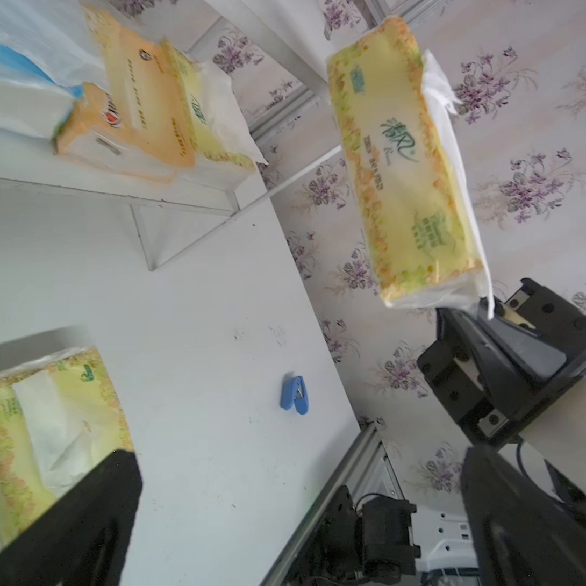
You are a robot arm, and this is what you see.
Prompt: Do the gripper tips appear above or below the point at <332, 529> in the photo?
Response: above

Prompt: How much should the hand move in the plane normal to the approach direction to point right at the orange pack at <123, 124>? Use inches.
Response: 5.3 in left, 2.0 in up

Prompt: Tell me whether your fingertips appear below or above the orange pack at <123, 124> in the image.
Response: below

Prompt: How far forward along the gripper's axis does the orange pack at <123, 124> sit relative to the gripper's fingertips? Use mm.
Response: 221 mm

